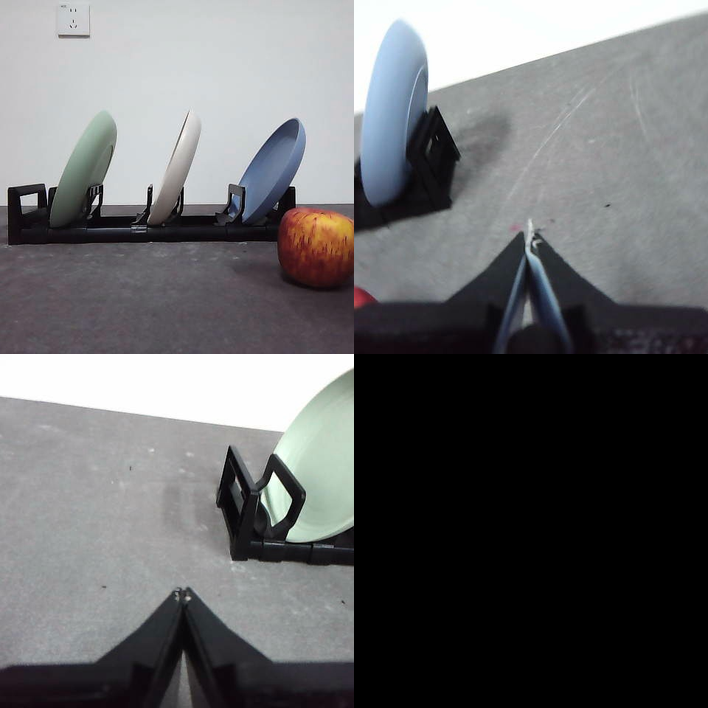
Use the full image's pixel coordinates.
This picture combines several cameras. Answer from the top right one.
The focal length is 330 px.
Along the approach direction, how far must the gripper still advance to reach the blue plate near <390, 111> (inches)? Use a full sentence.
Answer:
Looking down the gripper's axis, the fingertips are behind the blue plate near <390, 111> by 7.2 inches.
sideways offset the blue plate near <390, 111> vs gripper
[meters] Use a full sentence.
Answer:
In the left-right direction, the blue plate near <390, 111> is displaced from the claw by 0.123 meters left.
